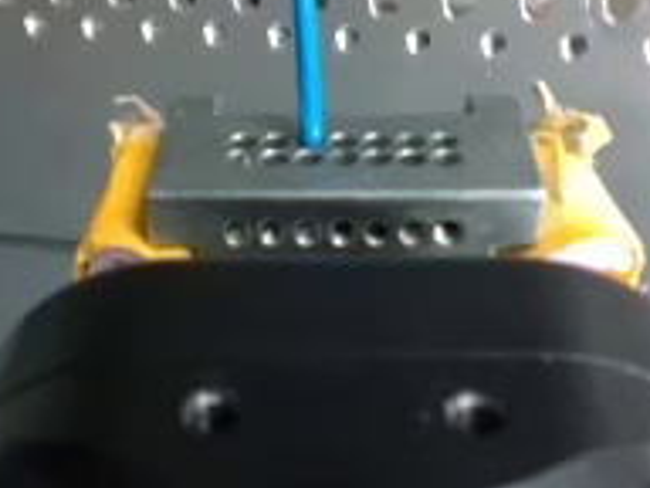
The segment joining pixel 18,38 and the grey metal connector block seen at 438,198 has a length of 0.23 meters.
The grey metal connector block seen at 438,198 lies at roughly 0.12 meters from the camera.
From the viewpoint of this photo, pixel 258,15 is 0.28 meters away.
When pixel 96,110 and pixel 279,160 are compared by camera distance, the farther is pixel 96,110.
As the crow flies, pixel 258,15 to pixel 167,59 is 0.03 meters.
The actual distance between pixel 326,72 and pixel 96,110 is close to 0.08 meters.
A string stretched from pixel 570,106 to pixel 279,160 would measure 0.15 meters.
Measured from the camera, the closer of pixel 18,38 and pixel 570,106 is pixel 570,106.
